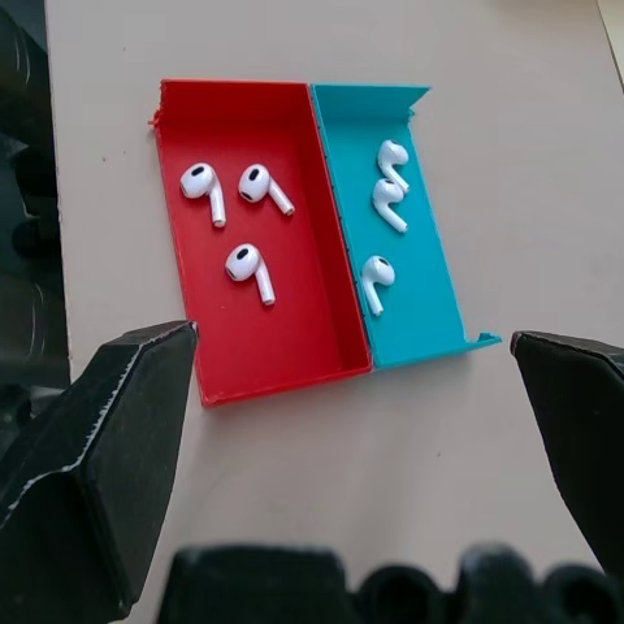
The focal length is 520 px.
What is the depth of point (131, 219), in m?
0.244
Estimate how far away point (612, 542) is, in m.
0.075
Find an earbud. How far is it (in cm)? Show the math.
Location: (246, 263)
Opposite edges: (232, 251), (273, 292)
Size in pixels = √((273 − 232)² + (292 − 251)²) = 58 px
True size ≈ 2.8 cm
Distance = focal length × true size / size in pixels = 520 × 2.8 / 58 = 25.1 cm
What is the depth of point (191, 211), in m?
0.252
